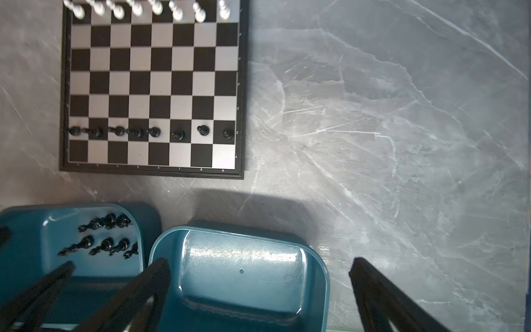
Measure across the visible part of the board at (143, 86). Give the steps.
Physical size: about 31.4 cm
Edge pixels: (61, 84), (245, 89)
Size in the image = sqrt((245 - 61)^2 + (89 - 84)^2) = 184 px
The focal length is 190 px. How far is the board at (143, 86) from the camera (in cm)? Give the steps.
Depth = focal length * physical size / size in the image = 190 * 31.4 / 184 = 32.4 cm
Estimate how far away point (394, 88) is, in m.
0.292
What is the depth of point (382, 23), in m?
0.294
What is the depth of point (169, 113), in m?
0.300
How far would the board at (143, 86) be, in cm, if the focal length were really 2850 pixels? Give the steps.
Depth = focal length * physical size / size in the image = 2850 * 31.4 / 184 = 486.4 cm
